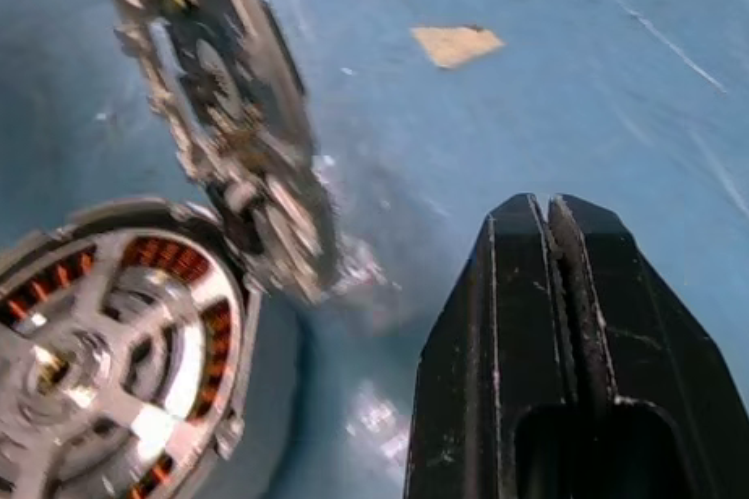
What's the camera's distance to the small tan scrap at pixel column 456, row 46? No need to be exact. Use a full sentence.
Looking through the camera, the small tan scrap at pixel column 456, row 46 is about 23 centimetres away.
